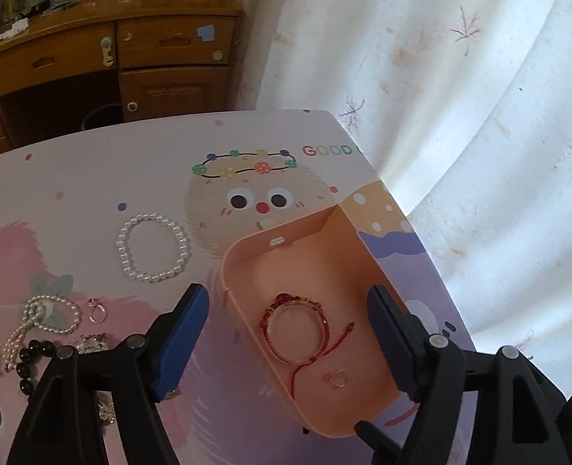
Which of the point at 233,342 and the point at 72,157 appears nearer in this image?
the point at 233,342

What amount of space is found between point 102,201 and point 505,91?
1.397ft

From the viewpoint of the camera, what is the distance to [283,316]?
0.23 metres

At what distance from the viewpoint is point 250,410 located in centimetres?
18.6

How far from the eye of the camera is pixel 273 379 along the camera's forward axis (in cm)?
18.0

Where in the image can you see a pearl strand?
[40, 318]

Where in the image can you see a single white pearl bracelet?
(152, 247)

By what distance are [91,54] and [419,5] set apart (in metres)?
0.79

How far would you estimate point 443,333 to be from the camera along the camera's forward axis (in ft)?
0.87

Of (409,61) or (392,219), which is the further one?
(392,219)

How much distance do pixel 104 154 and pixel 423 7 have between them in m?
0.43

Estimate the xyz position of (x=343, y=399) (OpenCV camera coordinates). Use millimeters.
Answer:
(50, 152, 206)

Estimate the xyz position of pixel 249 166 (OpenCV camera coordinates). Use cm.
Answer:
(-4.5, -8.1, 32.4)

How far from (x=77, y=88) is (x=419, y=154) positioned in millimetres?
898

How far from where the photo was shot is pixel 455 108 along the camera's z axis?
0.25 metres

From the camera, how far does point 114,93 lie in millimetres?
617

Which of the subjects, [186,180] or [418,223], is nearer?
[186,180]

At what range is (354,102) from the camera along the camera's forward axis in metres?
0.38

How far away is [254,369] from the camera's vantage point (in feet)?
0.68
